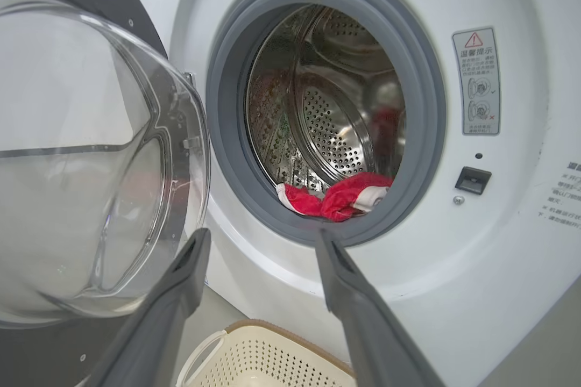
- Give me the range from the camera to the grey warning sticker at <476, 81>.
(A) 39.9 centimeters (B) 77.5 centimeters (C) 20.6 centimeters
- C
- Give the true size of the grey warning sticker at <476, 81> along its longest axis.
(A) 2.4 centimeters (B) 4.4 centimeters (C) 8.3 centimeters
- C
